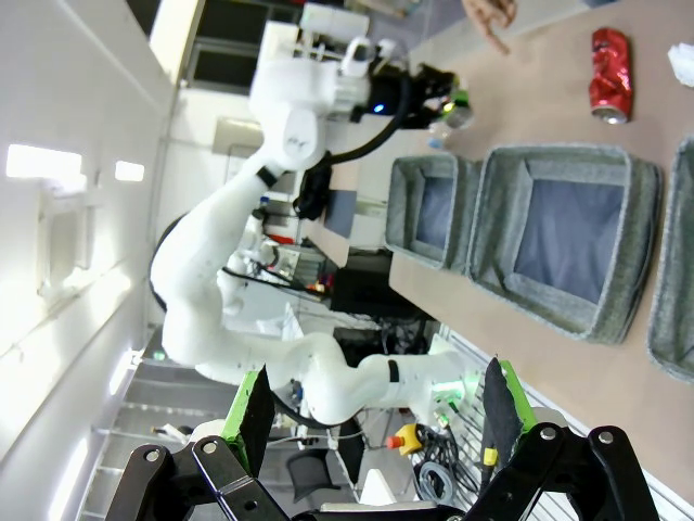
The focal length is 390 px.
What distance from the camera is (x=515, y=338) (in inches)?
23.47

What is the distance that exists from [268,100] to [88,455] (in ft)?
11.442

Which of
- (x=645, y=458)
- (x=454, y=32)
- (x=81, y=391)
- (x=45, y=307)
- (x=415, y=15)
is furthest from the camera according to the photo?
(x=415, y=15)

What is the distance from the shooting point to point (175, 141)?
551.8cm

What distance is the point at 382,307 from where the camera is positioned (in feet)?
6.723

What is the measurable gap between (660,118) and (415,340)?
2349 mm

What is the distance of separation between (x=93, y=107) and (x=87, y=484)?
310.6cm

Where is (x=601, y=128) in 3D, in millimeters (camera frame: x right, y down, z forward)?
(355, -195, 447)

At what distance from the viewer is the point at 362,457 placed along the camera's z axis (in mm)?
2520

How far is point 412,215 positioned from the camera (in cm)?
95.9

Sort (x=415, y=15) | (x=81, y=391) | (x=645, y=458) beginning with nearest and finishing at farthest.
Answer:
(x=645, y=458), (x=81, y=391), (x=415, y=15)

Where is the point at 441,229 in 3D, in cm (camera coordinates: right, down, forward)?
(21.2, -8.8, 85.0)

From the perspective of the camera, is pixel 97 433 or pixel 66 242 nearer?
pixel 66 242

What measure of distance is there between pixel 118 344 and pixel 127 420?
97.8 cm

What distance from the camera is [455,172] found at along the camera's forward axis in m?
0.678

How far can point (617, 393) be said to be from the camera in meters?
0.391

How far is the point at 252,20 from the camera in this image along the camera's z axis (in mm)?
5144

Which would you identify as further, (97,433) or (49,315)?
(97,433)

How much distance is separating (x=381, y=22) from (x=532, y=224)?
15.380 ft

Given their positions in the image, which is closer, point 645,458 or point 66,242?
point 645,458

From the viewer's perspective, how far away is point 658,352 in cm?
28.8

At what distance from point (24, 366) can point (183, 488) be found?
2611 millimetres

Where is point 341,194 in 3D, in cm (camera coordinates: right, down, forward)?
(-2.0, -40.9, 215.2)
